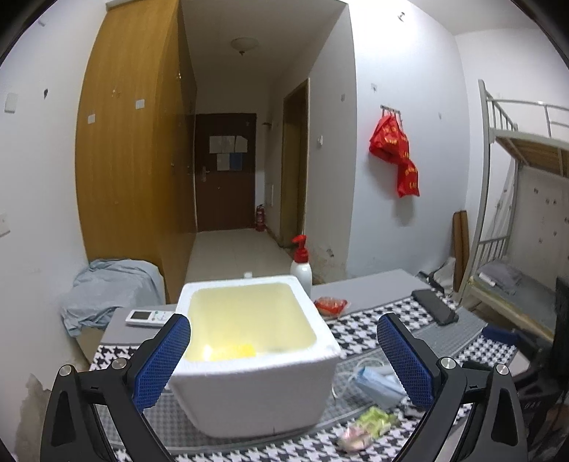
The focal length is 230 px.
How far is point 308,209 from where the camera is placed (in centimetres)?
220.4

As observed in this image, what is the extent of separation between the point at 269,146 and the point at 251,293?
3.462m

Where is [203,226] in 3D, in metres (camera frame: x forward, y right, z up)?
(3.803, -1.417, 0.091)

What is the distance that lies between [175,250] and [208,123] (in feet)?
8.311

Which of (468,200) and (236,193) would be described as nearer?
(468,200)

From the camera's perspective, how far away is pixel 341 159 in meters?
1.569

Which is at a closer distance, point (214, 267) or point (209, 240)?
point (214, 267)

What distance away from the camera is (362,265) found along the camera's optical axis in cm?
163.6

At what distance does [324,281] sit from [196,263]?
1546 millimetres

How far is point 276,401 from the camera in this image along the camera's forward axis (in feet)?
0.616

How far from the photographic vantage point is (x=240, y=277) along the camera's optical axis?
2.262 m

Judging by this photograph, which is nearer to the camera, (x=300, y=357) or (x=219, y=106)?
(x=300, y=357)

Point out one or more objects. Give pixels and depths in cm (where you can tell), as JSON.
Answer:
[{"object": "yellow sponge", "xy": [241, 350]}, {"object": "remote control", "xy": [149, 317], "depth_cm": 42.3}, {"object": "white foam box", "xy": [259, 357]}, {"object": "bunk bed", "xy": [485, 177]}]

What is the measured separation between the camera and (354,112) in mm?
1333

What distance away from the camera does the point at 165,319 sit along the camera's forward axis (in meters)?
0.429

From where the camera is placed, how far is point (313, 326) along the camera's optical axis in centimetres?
23.2

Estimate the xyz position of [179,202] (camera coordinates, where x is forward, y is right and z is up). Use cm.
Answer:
(218.7, -109.5, 32.0)

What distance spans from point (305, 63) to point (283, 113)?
2.757ft
